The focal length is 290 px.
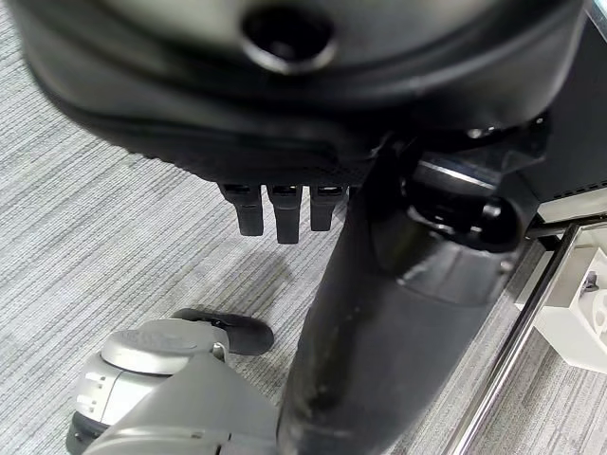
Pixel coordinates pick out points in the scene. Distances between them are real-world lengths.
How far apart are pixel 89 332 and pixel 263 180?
638 millimetres

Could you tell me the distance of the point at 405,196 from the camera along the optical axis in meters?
0.065

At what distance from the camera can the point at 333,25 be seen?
43 mm

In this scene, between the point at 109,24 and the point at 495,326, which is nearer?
the point at 109,24

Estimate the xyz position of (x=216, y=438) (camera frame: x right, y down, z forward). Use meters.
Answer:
(-0.057, 0.112, 0.161)

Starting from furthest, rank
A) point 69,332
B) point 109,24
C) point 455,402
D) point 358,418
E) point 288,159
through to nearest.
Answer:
point 455,402, point 69,332, point 358,418, point 288,159, point 109,24

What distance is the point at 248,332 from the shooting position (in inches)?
22.42

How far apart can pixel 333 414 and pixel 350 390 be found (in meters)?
0.013

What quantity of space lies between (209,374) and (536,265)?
33.95 inches

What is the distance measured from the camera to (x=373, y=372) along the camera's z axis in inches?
3.31

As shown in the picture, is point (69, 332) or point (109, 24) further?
point (69, 332)

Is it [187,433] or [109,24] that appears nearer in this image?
[109,24]

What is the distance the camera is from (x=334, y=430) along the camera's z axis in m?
0.097

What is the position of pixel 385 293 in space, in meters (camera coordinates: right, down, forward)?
(0.017, 0.014, 0.072)

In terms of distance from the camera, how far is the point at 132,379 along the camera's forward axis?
225 millimetres

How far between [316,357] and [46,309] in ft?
2.152

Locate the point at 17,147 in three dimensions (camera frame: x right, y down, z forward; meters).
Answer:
(-0.567, -0.172, 0.534)

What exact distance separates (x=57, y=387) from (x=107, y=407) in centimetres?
44.4

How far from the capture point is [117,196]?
574mm

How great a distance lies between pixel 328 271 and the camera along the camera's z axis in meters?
0.093

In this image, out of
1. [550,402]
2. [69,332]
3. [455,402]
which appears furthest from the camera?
[550,402]

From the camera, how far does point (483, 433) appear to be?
2.379 feet
